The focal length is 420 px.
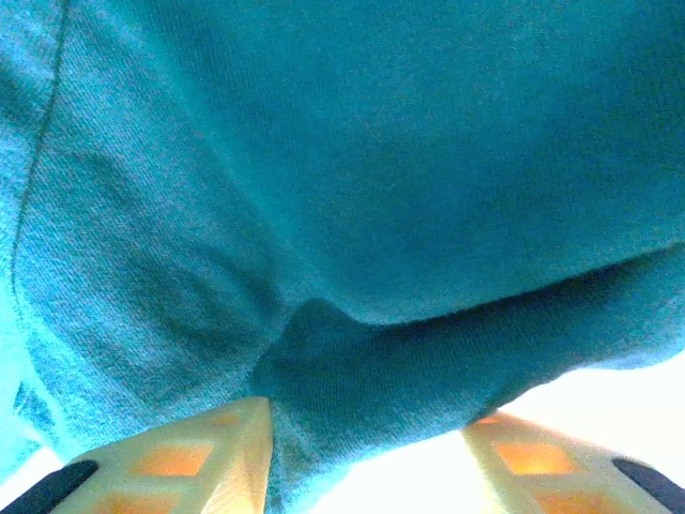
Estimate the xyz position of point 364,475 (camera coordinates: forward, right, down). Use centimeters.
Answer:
(12.4, 0.6, 6.4)

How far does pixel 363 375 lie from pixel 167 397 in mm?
49

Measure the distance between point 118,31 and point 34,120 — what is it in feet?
0.081

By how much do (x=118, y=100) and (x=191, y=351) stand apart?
5.5 cm

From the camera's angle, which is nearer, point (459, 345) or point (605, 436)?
point (459, 345)

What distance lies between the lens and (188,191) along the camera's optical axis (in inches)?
3.36

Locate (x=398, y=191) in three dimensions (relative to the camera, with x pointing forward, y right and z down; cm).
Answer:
(7.7, 1.0, -1.3)

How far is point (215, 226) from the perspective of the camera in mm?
88

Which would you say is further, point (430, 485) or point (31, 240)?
point (430, 485)

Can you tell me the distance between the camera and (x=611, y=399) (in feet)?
0.318

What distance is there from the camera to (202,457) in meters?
0.070

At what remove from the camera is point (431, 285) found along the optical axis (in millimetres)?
79

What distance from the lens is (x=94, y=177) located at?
3.34 inches

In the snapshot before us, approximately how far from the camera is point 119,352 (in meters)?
0.095

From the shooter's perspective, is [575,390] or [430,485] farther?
[430,485]

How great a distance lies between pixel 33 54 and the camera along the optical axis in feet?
0.248

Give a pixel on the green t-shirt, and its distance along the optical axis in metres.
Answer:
(375, 161), 0.076 metres

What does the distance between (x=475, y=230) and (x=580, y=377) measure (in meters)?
0.049
